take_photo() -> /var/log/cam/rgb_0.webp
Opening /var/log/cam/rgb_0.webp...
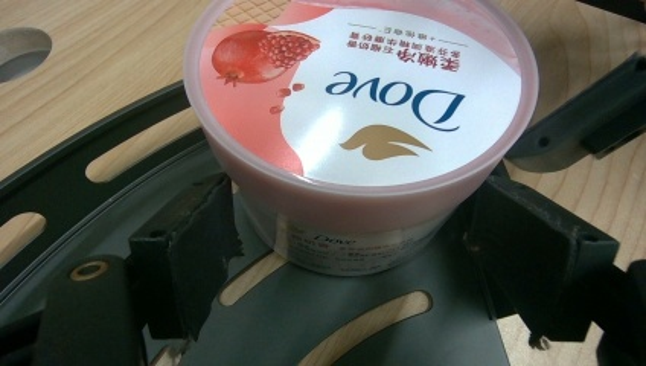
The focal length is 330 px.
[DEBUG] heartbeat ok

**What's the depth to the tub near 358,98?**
around 8.3 centimeters

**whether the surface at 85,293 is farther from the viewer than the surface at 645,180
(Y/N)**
N

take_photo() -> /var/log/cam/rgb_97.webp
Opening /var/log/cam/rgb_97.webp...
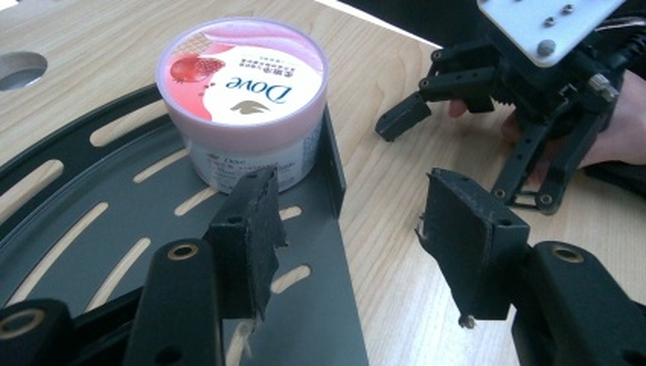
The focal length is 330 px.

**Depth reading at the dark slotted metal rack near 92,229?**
around 20.1 centimeters

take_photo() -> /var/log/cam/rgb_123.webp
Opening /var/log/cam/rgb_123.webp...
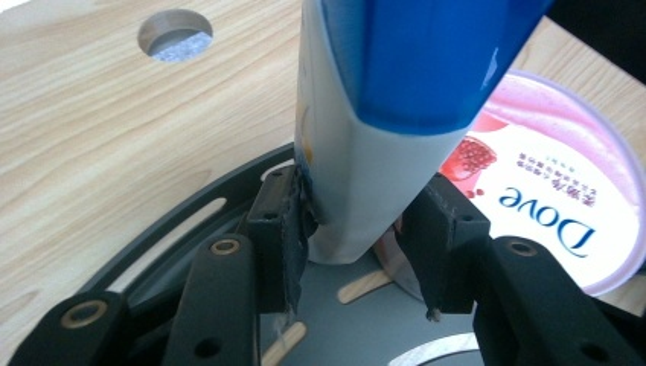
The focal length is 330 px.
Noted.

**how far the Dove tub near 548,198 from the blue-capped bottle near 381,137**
around 10.1 centimeters

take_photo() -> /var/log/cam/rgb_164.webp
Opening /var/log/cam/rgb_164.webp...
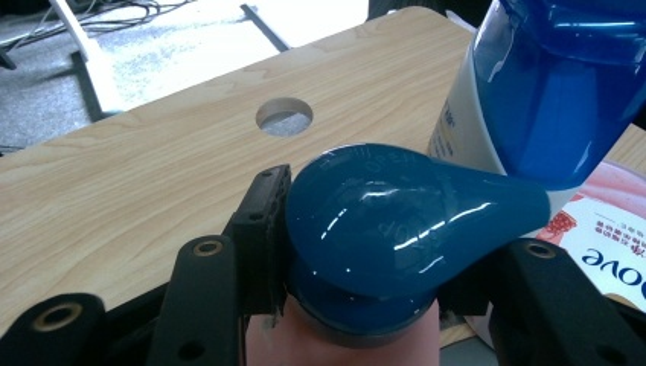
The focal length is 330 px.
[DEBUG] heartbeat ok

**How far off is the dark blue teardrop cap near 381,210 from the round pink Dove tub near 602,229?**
around 13.6 centimeters

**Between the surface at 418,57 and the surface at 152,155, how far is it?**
around 27.2 centimeters

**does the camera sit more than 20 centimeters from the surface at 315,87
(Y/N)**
Y

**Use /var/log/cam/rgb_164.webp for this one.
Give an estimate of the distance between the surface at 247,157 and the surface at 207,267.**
around 20.3 centimeters

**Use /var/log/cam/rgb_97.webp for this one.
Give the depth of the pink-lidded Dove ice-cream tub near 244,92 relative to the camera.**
around 17.6 centimeters

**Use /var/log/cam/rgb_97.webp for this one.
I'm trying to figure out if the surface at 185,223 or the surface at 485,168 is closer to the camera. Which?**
the surface at 185,223

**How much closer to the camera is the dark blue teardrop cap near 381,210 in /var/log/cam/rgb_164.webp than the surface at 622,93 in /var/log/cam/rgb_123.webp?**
17.6 centimeters

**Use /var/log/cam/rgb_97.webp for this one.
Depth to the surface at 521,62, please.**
around 19.1 centimeters

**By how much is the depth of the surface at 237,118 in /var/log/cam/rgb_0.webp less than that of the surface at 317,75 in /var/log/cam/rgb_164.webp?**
24.5 centimeters

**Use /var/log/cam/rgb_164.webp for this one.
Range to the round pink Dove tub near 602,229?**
around 14.5 centimeters

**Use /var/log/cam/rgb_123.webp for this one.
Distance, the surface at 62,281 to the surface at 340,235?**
around 15.0 centimeters

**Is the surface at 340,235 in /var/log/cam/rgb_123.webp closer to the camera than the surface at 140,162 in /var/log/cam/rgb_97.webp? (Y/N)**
Y

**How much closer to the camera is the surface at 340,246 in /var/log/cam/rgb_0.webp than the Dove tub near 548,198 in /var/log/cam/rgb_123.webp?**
2.1 centimeters

